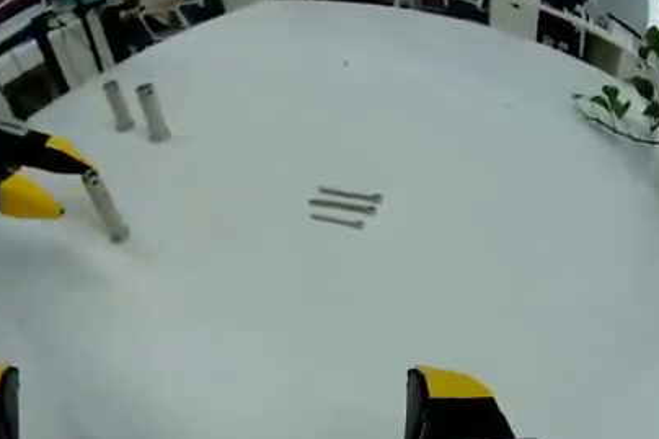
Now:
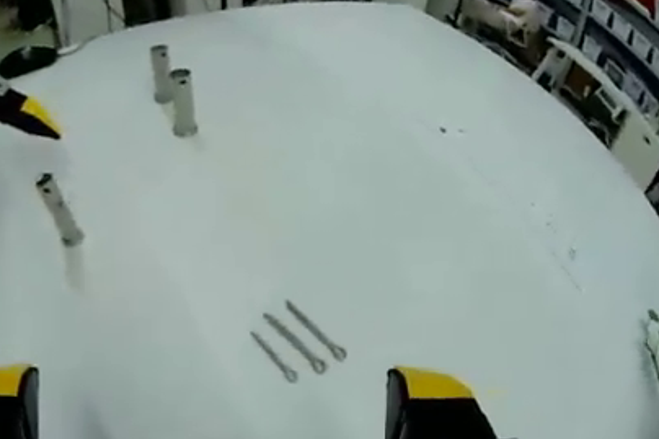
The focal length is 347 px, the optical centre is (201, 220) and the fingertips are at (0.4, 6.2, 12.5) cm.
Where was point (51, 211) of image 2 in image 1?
[96, 206]
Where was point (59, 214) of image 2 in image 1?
[104, 210]
